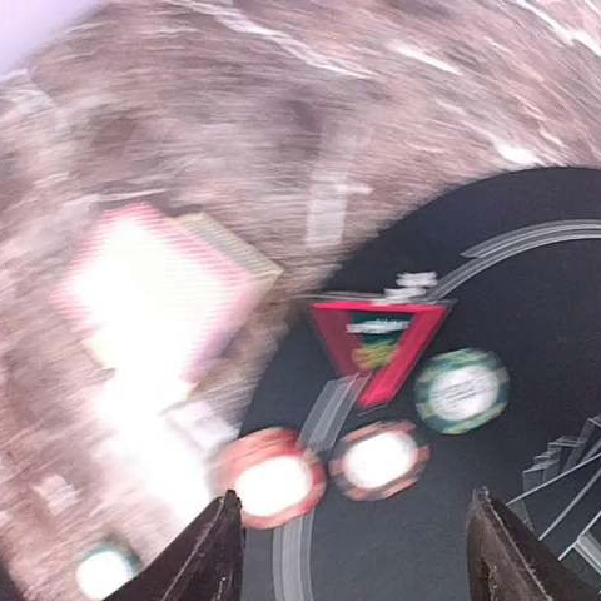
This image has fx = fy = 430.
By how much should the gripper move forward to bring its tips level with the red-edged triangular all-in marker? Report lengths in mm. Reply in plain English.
The red-edged triangular all-in marker: 139mm.

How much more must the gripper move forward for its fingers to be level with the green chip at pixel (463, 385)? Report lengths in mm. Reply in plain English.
About 117mm along the axis.

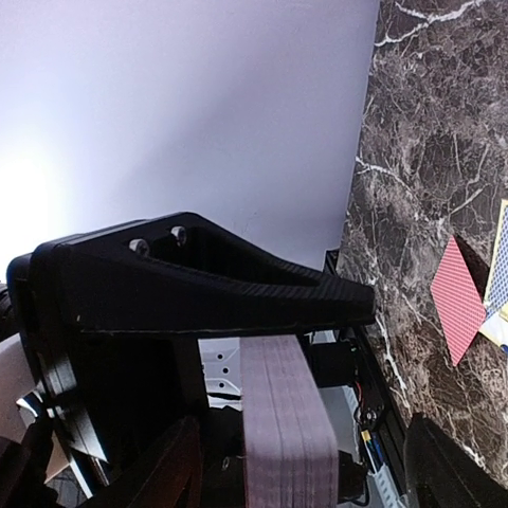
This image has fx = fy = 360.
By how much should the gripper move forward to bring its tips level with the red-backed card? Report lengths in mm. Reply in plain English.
The red-backed card: 148mm.

